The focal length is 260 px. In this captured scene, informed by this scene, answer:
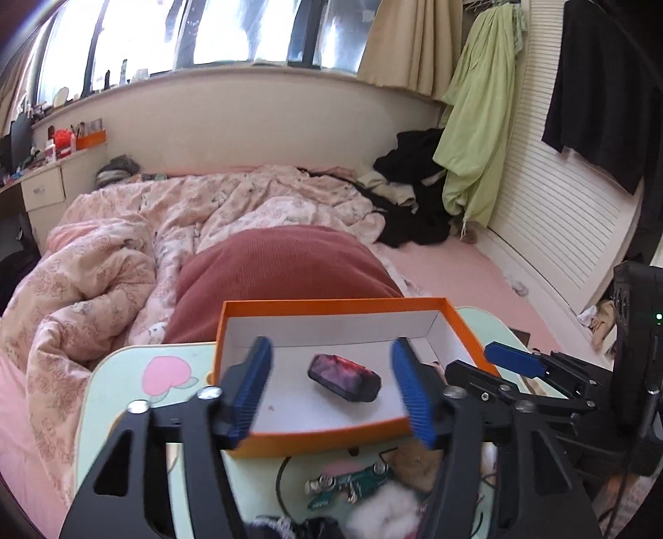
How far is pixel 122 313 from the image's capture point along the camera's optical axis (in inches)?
13.27

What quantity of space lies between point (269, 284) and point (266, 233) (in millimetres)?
112

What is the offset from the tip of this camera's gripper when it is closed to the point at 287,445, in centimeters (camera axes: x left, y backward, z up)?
(2.9, -1.4, -7.9)

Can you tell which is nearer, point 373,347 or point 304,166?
point 373,347

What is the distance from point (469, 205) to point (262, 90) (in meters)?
1.078

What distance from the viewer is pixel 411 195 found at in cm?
111.7

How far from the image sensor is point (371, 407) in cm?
21.9

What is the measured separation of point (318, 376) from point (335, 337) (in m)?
0.063

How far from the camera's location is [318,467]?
0.549 ft

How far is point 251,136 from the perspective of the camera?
1.084 meters

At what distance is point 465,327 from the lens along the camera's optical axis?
0.236m

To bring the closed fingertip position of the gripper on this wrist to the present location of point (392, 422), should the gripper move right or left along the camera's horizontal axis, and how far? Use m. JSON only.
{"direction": "right", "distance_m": 0.042}

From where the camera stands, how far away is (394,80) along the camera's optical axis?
904 mm

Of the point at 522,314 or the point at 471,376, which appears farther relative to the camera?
the point at 522,314

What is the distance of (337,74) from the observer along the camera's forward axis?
0.945 metres

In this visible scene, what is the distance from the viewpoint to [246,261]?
0.323 m

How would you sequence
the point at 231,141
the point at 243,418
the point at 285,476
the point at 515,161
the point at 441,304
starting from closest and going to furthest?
the point at 243,418 → the point at 285,476 → the point at 441,304 → the point at 515,161 → the point at 231,141

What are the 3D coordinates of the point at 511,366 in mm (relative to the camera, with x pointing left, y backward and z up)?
(-149, -162, -73)

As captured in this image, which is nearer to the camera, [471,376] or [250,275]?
[471,376]

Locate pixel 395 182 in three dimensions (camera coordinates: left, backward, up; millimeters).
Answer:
(-328, -1180, 476)

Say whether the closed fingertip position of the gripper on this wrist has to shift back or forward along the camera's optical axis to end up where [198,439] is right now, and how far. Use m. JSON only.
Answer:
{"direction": "back", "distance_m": 0.078}

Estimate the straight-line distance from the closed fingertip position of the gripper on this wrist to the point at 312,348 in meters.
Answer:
0.145

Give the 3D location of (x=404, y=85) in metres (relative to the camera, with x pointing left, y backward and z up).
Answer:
(-0.345, -0.899, 0.897)

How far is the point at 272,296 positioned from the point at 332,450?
185 mm

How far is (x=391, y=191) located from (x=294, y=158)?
52.1cm

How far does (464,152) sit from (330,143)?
0.677m

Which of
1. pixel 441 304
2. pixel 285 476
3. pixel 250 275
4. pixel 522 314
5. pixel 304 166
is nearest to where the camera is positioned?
pixel 285 476
